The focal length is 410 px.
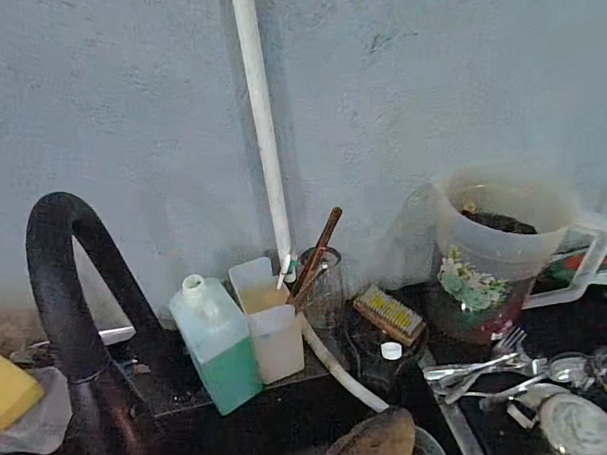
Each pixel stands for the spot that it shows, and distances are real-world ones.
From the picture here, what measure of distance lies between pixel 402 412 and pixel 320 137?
0.38 metres

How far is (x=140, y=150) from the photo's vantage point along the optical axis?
1.543ft

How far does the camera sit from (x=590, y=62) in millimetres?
572

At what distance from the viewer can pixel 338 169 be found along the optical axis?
0.55 meters

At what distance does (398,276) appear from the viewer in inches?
26.86

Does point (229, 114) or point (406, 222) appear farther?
point (406, 222)

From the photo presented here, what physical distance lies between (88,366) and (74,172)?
0.27 metres

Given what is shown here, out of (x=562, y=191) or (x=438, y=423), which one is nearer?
(x=438, y=423)

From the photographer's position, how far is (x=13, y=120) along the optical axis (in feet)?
1.36

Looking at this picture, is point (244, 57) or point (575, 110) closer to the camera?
point (244, 57)

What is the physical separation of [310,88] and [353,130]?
0.09m

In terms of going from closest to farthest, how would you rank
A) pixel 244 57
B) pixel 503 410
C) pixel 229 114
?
pixel 244 57 < pixel 229 114 < pixel 503 410

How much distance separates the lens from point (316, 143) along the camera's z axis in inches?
20.14

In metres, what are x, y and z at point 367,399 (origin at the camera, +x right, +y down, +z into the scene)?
(0.092, 0.246, 0.582)

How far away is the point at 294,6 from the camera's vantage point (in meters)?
0.40

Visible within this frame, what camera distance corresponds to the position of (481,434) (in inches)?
20.70

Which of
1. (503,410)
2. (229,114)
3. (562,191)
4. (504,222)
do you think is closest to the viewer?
(229,114)

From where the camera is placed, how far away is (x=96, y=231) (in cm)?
39.8

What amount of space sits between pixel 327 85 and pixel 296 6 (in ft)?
0.30

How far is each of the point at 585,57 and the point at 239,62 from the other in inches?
19.30

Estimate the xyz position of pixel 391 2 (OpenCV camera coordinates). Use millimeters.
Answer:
(93, -237, 428)

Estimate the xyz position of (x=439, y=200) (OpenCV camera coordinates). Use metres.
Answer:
(0.190, -0.038, 0.571)

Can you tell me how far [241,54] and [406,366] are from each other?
1.545ft
